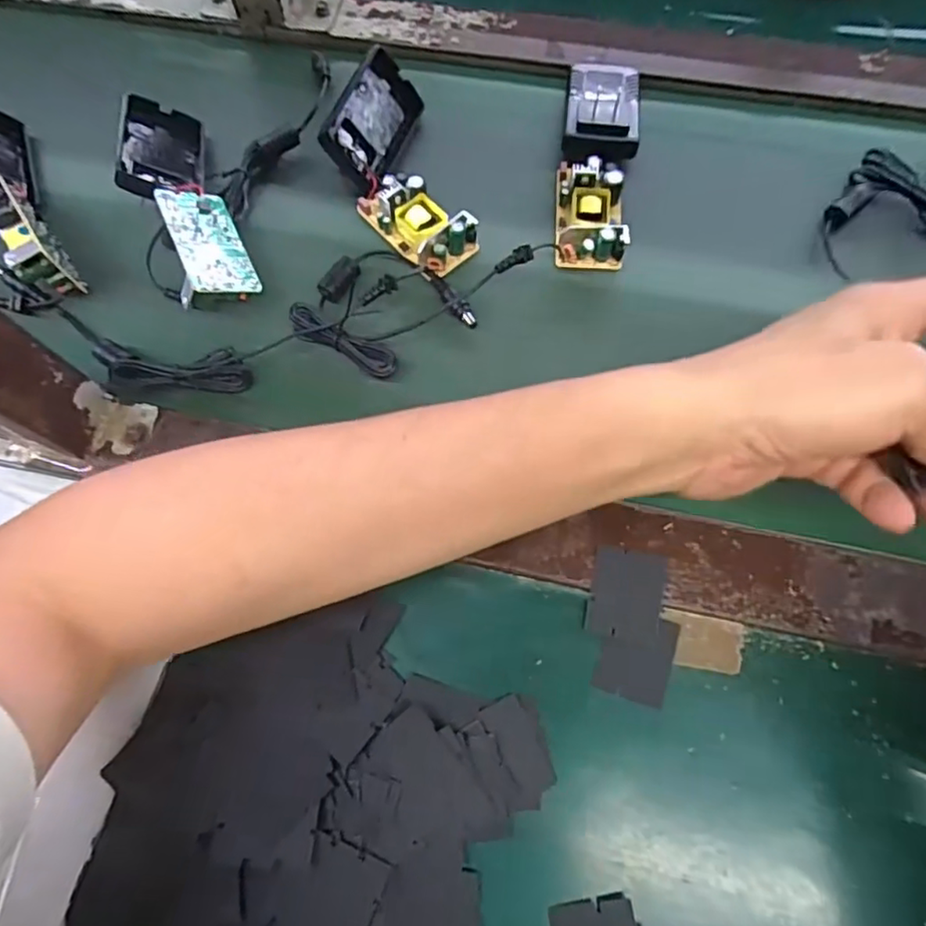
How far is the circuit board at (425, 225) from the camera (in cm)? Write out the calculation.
Edge pixels: (375, 189), (469, 259)
Real size ≈ 7.1 cm
Size in the image = sqrt((469 - 375)^2 + (259 - 189)^2) = 117 px
Focal length ≈ 610 px
Distance from the camera = focal length * real size / size in the image = 610 * 7.1 / 117 = 37.0 cm
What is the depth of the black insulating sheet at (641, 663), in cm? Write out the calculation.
Edge pixels: (662, 619), (642, 705)
Real size ≈ 4.2 cm
Size in the image = sqrt((662 - 642)^2 + (705 - 619)^2) = 88 px
Distance from the camera = focal length * real size / size in the image = 610 * 4.2 / 88 = 29.1 cm
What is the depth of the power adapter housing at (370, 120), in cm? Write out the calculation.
Edge pixels: (379, 46), (361, 194)
Real size ≈ 9.5 cm
Size in the image = sqrt((379 - 361)^2 + (194 - 46)^2) = 149 px
Distance from the camera = focal length * real size / size in the image = 610 * 9.5 / 149 = 38.9 cm
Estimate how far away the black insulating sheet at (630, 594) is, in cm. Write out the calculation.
Edge pixels: (634, 550), (618, 639)
Real size ≈ 4.4 cm
Size in the image = sqrt((634 - 618)^2 + (639 - 550)^2) = 90 px
Distance from the camera = focal length * real size / size in the image = 610 * 4.4 / 90 = 29.8 cm
